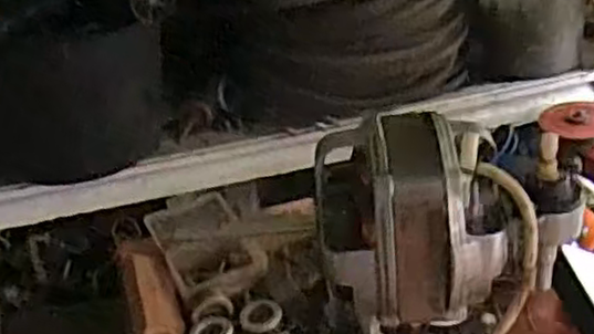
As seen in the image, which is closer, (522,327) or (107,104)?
(522,327)

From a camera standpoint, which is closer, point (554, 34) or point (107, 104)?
point (107, 104)

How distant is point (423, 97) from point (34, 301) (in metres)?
0.553

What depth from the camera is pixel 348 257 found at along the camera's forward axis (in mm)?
331

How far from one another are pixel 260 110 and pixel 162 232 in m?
0.211

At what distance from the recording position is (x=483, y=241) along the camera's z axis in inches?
12.73

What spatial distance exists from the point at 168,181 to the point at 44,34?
0.215 m

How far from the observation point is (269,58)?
1.015 m

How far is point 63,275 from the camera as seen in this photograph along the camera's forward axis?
1.036 metres

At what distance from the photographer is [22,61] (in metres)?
0.864

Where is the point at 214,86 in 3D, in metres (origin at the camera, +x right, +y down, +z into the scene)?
(-0.102, -0.099, 1.006)

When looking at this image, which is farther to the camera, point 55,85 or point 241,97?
point 241,97

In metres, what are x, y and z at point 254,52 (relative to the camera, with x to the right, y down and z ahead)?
(-0.052, -0.144, 1.019)

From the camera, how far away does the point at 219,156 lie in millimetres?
964

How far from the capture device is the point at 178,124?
0.957 metres

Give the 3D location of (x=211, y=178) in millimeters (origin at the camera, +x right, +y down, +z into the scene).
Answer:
(-102, 14, 965)

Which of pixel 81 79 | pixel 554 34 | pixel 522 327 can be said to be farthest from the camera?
pixel 554 34

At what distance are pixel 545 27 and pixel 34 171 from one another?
2.016 feet

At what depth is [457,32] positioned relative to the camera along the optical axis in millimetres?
969

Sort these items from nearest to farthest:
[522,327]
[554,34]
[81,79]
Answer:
[522,327] < [81,79] < [554,34]

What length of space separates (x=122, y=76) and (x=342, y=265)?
57.7cm

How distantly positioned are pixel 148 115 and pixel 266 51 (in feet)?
0.638

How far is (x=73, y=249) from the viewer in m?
1.038
